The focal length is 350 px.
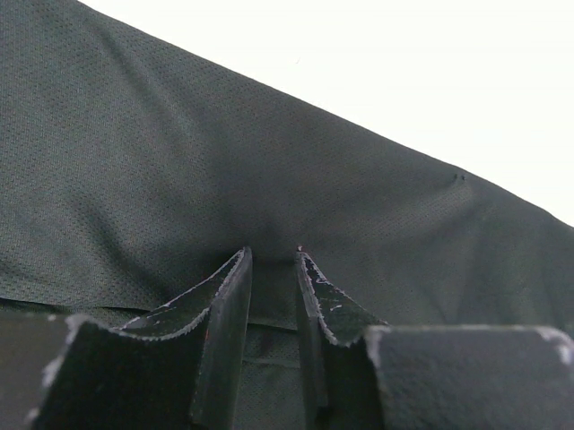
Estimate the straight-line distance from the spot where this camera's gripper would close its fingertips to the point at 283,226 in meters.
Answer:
0.019

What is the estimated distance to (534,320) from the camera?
0.227m

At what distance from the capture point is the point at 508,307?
0.219 meters

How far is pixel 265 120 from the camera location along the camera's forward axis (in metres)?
0.150

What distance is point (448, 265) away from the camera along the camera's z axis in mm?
202

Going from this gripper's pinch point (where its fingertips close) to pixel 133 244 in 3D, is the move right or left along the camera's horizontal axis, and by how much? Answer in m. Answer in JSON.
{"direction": "left", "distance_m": 0.053}

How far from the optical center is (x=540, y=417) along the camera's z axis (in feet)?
0.093

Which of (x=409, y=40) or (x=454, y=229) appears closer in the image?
(x=409, y=40)

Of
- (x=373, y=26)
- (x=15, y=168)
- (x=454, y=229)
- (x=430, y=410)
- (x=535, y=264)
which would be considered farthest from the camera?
(x=535, y=264)

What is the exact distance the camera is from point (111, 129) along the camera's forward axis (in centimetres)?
13.0

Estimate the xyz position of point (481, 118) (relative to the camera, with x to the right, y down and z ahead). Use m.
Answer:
(0.103, -0.052, 0.183)

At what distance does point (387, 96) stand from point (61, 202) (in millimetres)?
144

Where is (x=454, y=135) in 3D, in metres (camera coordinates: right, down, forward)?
(0.087, -0.042, 0.180)

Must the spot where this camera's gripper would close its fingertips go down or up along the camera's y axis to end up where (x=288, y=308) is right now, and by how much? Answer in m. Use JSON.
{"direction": "down", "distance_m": 0.026}

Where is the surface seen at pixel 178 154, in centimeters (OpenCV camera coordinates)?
(-4.3, -2.5, 13.9)

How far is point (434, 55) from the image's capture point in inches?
6.64

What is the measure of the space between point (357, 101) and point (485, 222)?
0.112m

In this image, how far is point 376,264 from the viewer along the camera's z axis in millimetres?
183

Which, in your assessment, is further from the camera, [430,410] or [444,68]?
[444,68]

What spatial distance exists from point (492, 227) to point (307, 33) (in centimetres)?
15.5

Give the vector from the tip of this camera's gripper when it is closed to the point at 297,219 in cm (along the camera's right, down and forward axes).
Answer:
(1.1, -1.6, 1.4)

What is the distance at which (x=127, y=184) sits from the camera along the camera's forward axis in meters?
0.133

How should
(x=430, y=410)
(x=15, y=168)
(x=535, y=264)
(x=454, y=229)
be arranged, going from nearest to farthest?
(x=430, y=410) → (x=15, y=168) → (x=454, y=229) → (x=535, y=264)

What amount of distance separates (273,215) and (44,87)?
0.321 feet

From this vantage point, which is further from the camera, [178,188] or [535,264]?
[535,264]

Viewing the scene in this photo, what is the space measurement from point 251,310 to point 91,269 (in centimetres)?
7.0
